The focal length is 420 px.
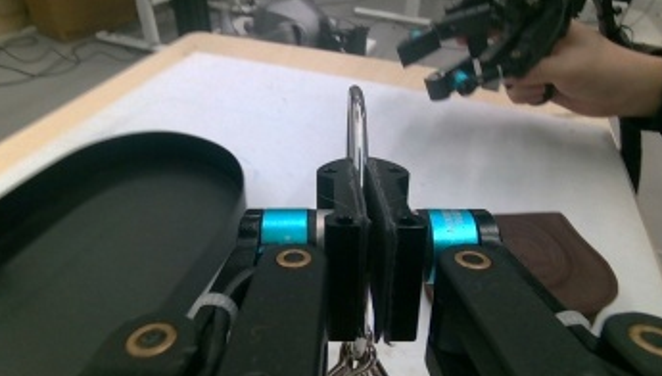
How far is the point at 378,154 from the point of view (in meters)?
0.382

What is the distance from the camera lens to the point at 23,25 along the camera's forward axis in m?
2.236

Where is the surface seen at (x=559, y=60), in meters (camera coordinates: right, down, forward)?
(0.179, -0.100, 0.329)

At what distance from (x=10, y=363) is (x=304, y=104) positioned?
32.9 centimetres

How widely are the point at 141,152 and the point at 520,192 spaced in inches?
12.56

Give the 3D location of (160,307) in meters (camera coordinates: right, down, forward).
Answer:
(-0.090, 0.063, 0.216)

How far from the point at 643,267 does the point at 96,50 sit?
7.853 feet

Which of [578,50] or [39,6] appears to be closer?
[578,50]

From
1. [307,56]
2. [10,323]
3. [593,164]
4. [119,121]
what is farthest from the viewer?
[307,56]

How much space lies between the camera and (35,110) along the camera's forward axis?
5.326ft

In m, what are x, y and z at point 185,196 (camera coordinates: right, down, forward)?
(-0.115, 0.007, 0.325)

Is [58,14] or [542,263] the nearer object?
[542,263]

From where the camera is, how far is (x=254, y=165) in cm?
36.3

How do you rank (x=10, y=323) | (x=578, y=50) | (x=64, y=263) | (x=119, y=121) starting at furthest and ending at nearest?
(x=119, y=121)
(x=578, y=50)
(x=64, y=263)
(x=10, y=323)

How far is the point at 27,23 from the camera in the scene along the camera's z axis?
7.364ft

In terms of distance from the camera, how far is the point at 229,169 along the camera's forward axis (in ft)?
1.087

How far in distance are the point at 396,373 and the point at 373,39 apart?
2.262 meters

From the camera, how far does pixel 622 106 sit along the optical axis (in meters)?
0.354

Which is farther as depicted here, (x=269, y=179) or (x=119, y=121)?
(x=119, y=121)

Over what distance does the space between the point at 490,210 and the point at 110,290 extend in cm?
27.7

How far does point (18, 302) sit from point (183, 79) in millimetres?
312

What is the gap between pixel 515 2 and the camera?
309 millimetres

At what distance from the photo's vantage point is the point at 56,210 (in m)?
0.306
